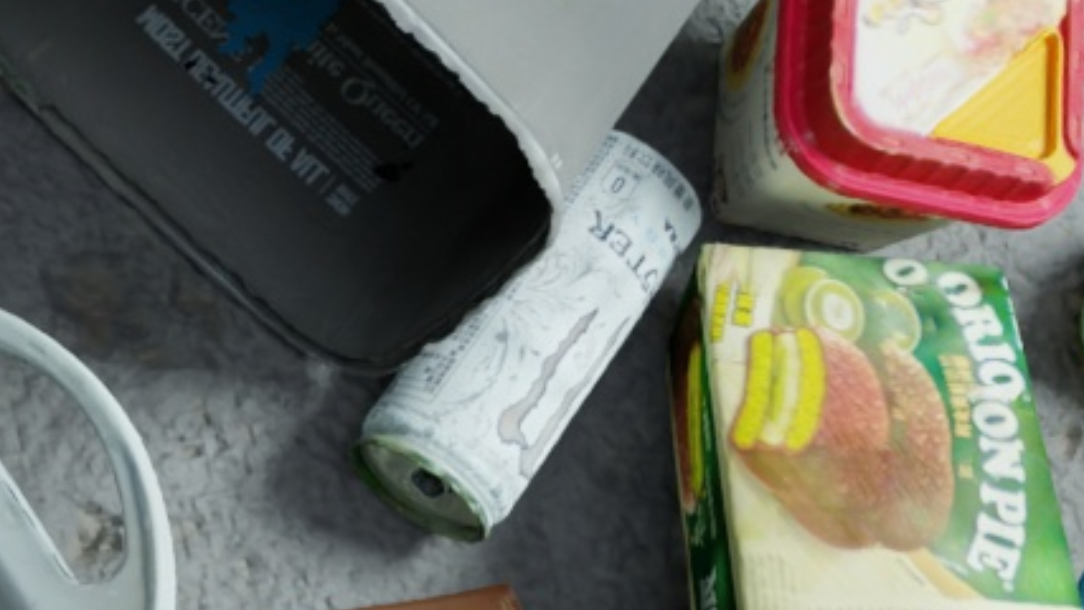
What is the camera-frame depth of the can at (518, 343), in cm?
80.6
